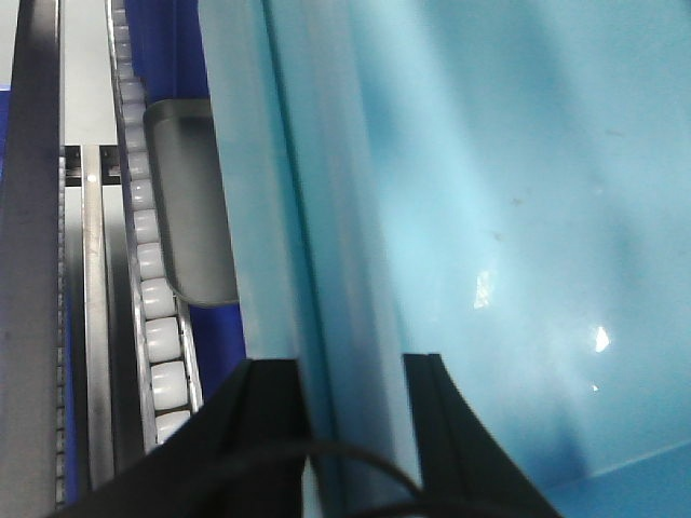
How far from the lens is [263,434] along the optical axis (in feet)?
0.279

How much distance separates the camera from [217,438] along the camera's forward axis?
0.079 meters

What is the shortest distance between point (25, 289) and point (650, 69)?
1.253ft

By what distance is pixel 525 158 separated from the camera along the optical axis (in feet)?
0.741

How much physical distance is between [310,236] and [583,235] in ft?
0.543

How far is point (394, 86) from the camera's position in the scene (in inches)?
8.86

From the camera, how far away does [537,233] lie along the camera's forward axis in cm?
22.3

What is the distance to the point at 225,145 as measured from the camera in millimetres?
160

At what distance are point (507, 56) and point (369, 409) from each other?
0.186m

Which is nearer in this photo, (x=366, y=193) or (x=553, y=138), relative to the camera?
(x=366, y=193)

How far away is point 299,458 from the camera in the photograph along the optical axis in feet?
0.305

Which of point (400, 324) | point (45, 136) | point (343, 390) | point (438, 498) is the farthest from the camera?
point (45, 136)

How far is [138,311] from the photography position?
434 millimetres

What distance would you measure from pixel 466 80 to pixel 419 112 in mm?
26

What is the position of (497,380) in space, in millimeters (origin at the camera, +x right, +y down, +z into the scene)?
(66, 58, 216)

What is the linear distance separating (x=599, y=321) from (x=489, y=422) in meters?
0.065

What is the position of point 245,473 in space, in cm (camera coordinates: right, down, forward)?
(-1.2, 3.4, 7.8)

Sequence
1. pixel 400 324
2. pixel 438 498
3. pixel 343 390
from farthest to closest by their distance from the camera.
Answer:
pixel 400 324 → pixel 343 390 → pixel 438 498

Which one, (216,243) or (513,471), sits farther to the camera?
(216,243)

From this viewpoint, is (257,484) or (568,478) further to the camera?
(568,478)

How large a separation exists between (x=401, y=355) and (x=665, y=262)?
7.72 inches

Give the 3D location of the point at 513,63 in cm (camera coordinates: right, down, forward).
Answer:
(7.7, -7.4, 23.0)

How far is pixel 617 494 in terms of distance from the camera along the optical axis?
219 millimetres
